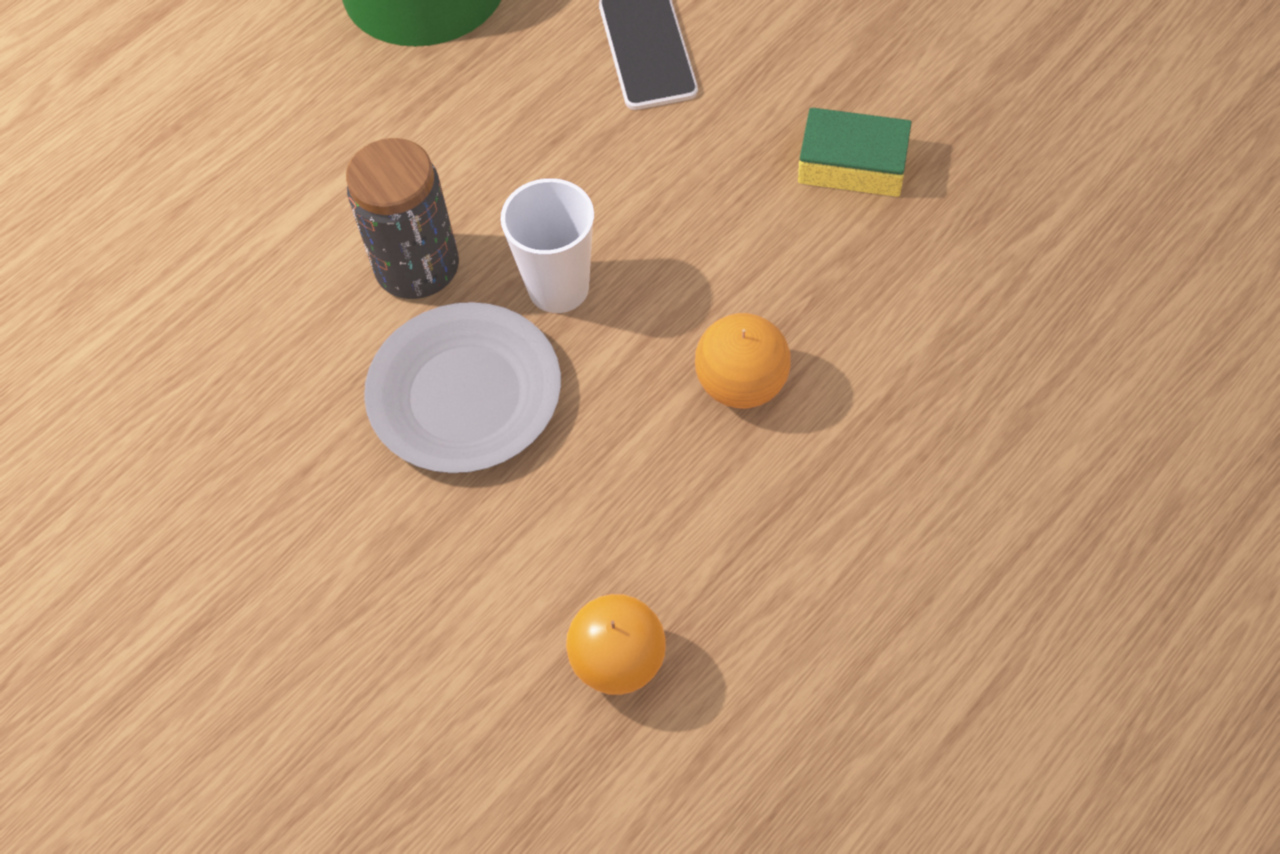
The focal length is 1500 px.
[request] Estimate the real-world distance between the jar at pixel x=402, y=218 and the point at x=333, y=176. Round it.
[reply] 0.2 m
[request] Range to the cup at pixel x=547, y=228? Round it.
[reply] 1.3 m
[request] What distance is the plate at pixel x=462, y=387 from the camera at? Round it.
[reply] 1.3 m
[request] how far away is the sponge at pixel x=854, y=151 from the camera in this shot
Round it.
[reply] 1.3 m
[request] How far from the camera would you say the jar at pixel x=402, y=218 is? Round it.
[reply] 1.2 m
